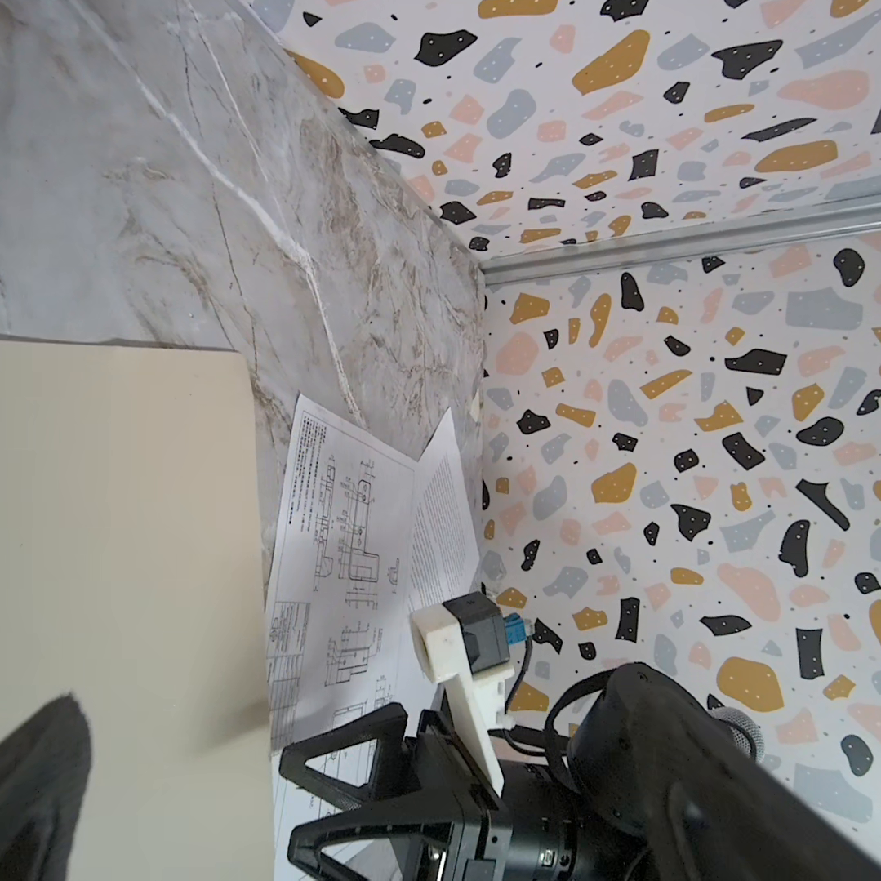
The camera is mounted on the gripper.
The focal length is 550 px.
The distance separating the paper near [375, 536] from the fingertips is 361 mm.
